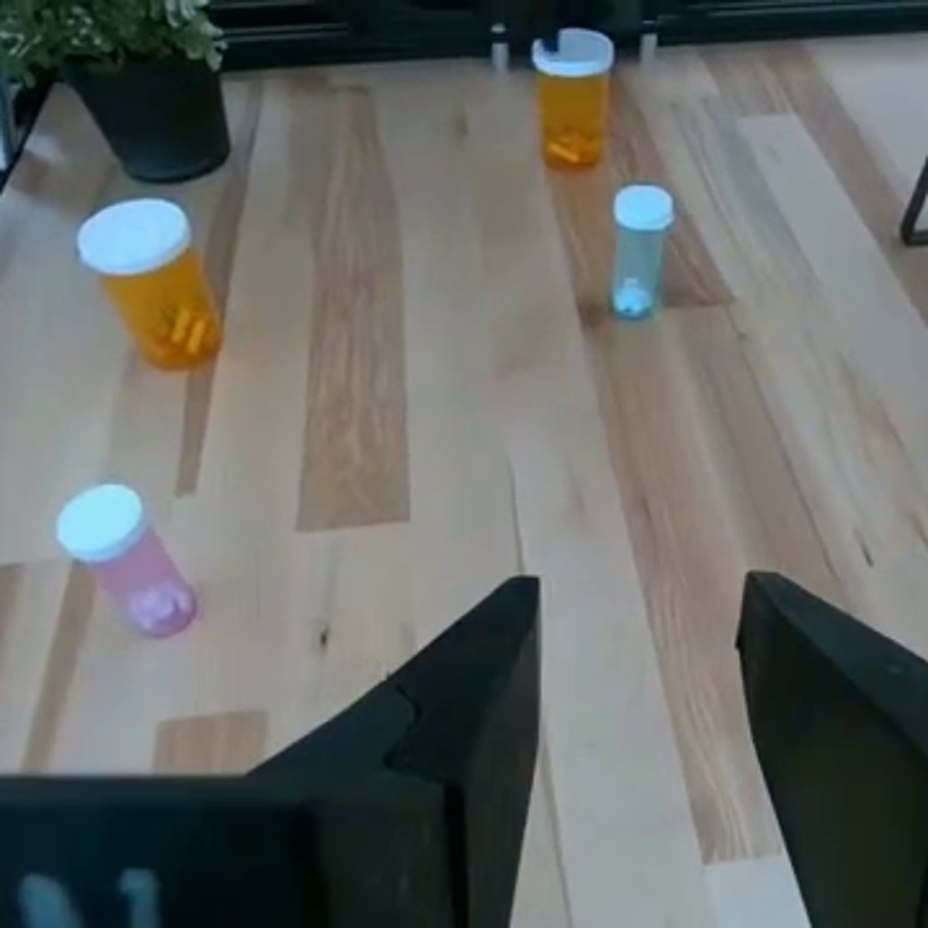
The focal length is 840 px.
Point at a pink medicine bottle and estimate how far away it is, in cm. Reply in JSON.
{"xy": [104, 532], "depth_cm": 26.3}
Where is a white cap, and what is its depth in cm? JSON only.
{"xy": [132, 235], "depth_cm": 35.2}
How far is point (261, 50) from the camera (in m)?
0.57
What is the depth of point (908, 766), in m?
0.06
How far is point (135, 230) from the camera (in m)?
0.35
